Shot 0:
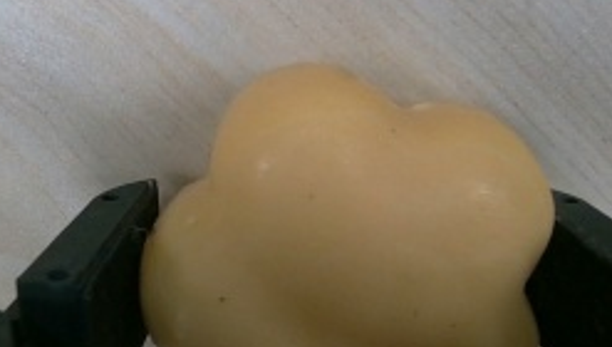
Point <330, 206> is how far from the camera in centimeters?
6.3 centimetres

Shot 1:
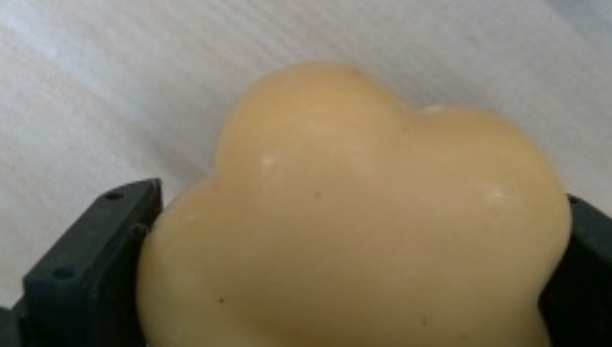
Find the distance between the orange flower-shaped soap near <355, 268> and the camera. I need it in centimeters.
6.4 centimetres

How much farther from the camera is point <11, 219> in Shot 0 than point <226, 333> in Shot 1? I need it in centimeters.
3.8 centimetres

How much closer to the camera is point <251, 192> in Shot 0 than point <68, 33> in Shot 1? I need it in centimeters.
5.5 centimetres

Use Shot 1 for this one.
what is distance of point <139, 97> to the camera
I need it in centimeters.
12.3 centimetres

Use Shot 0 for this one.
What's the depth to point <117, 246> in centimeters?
7.2 centimetres

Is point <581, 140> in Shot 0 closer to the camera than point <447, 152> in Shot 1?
No

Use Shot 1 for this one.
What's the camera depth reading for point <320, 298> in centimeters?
6.5 centimetres

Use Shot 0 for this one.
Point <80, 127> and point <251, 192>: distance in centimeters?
5.4 centimetres

